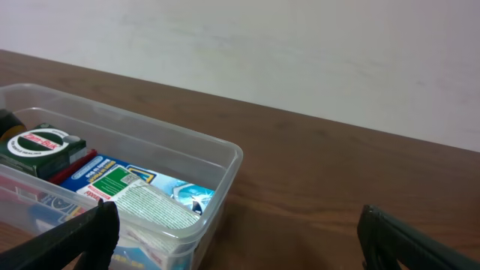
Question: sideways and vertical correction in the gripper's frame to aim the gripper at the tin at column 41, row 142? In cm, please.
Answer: It's 21.4 centimetres left and 4.6 centimetres down in the gripper's frame.

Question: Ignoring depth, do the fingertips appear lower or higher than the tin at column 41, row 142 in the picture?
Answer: In the picture, the fingertips appear lower than the tin at column 41, row 142.

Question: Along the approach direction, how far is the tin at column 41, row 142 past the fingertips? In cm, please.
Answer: 16.0 centimetres.

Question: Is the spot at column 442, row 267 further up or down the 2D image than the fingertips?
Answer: In the 2D image, the spot at column 442, row 267 appears further down.

